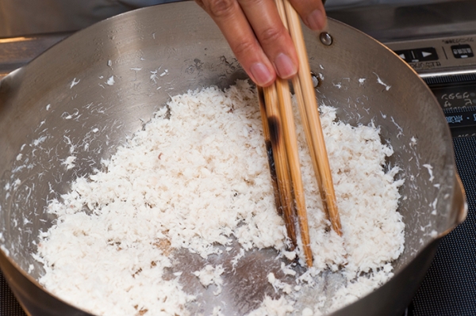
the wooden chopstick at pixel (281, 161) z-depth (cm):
65
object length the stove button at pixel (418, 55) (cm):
4
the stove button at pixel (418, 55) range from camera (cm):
74
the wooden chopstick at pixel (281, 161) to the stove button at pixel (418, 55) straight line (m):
0.20
